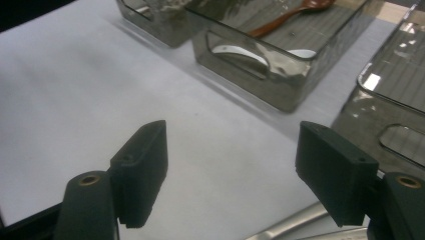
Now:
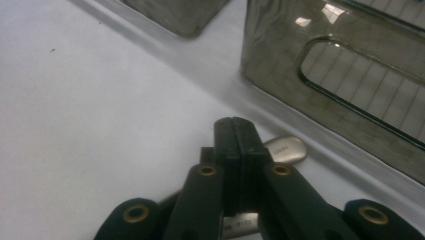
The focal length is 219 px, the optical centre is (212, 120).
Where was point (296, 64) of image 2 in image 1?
[376, 138]
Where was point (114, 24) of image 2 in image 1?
[235, 101]
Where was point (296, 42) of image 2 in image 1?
[378, 124]
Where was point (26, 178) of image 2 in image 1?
[187, 195]
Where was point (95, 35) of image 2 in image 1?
[223, 107]
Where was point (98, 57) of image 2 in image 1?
[227, 121]
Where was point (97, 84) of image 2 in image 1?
[228, 138]
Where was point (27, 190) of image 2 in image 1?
[189, 203]
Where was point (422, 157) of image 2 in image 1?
out of view
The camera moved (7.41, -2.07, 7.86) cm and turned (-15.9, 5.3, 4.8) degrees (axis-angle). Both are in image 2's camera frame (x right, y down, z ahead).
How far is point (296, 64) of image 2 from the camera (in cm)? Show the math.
Same point in image 1: (376, 138)
Lens distortion: small
With the camera's turn undone = (376, 138) rotated by (15.9, -5.3, -4.8) degrees = (348, 65)
Shift in x = 348 - 296 = 52 px
Pixels from centre = 348 - 212 = 136 px
Depth = (focal length * move right - pixels from centre * move ahead) / shift = (219 * 7.41 - 136 * 7.86) / 52 = (1622.79 - 1068.96) / 52 = 553.83 / 52 = 10.7 cm
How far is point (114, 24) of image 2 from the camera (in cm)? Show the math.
Same point in image 1: (235, 101)
Lens distortion: small
With the camera's turn undone = (235, 101) rotated by (15.9, -5.3, -4.8) degrees = (211, 36)
Shift in x = 211 - 114 = 97 px
Pixels from centre = 211 - 212 = -1 px
Depth = (focal length * move right - pixels from centre * move ahead) / shift = (219 * 7.41 - (-1) * 7.86) / 97 = (1622.79 - (-7.86)) / 97 = 1630.65 / 97 = 16.8 cm
